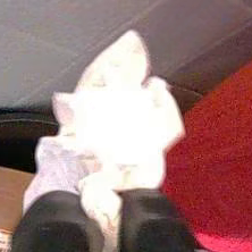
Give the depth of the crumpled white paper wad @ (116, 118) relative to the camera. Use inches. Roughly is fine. 4 inches.
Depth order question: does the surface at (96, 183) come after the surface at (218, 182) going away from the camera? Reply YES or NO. NO.
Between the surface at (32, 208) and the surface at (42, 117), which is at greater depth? The surface at (42, 117).
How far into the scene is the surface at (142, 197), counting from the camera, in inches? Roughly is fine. 4 inches.
